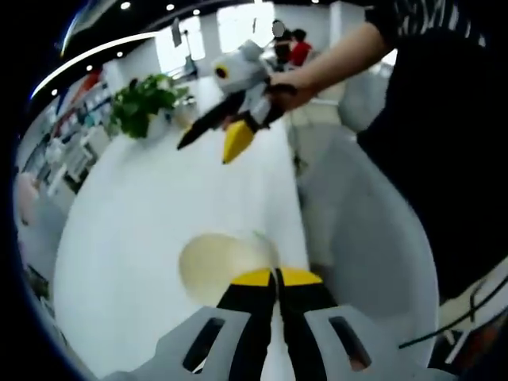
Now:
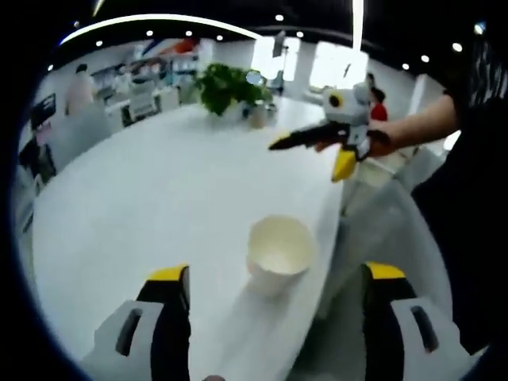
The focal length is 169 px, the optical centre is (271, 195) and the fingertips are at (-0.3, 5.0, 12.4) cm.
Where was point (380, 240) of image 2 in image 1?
[341, 198]
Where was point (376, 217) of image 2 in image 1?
[331, 175]
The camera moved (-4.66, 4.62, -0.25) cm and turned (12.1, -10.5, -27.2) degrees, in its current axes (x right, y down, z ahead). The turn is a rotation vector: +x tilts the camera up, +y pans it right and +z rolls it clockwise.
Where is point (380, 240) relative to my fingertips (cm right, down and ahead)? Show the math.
Match in image 1: (341, 198)
Lens distortion: too large to triangulate
Depth by eye: about 22.8 cm
Right of the camera: about 17.9 cm
Down from the camera: about 7.3 cm
From the fingertips = (right, down, depth) - fingertips = (17.9, 7.3, 22.8) - (-0.3, 5.0, 12.4) = (18.2, 2.3, 10.4) cm
Between the fingers? no
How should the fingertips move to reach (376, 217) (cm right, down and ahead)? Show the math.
Match in image 1: (331, 175)
Lens distortion: too large to triangulate
Depth by eye: about 26.3 cm
Right of the camera: about 19.2 cm
Down from the camera: about 4.1 cm
From the fingertips = (right, down, depth) - fingertips = (19.2, 4.1, 26.3) - (-0.3, 5.0, 12.4) = (19.5, -0.9, 13.9) cm
Between the fingers? no
